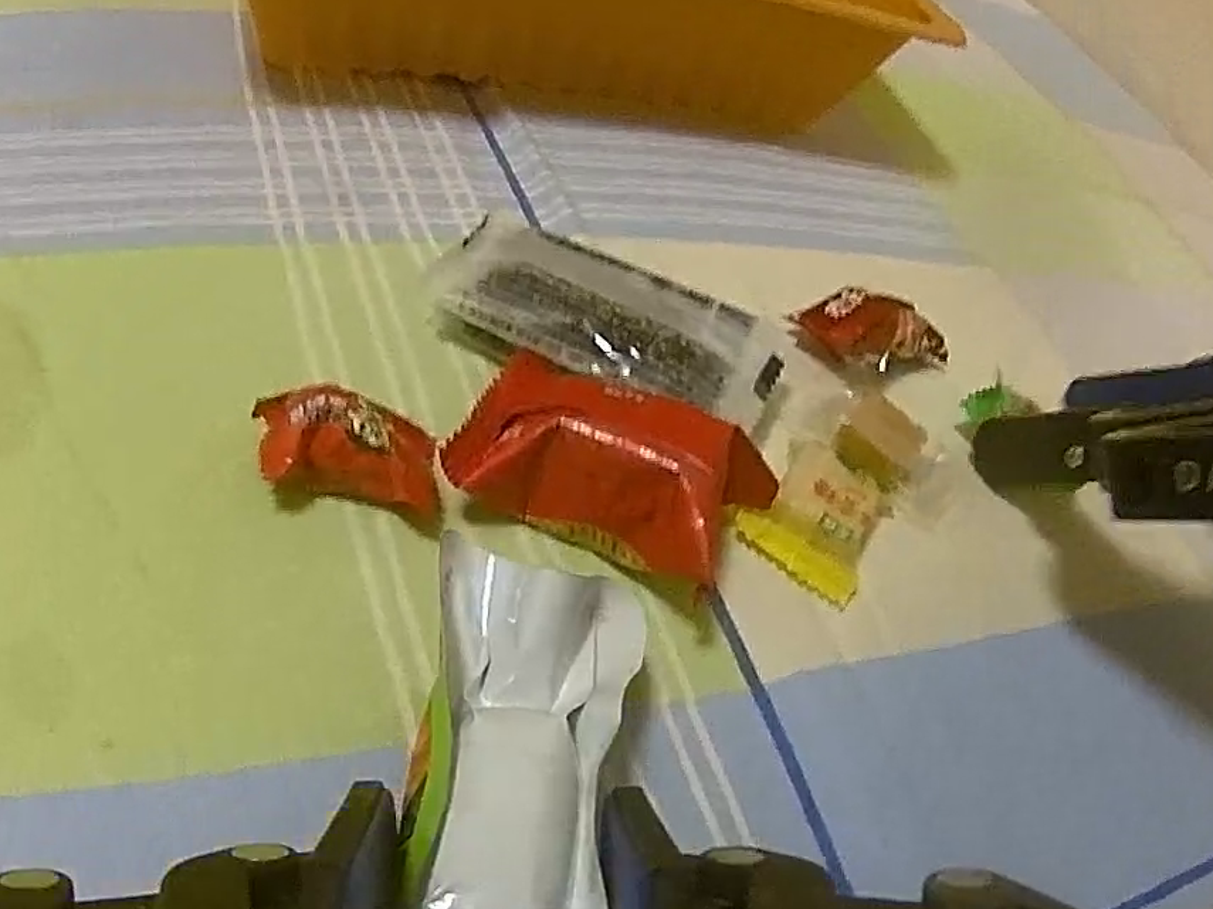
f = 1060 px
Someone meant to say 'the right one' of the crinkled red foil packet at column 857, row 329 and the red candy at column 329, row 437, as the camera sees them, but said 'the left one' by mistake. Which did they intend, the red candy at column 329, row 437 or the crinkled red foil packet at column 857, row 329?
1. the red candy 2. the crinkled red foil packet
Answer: 2.
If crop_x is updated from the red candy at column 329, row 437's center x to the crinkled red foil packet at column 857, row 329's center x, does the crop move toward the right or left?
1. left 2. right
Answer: 2.
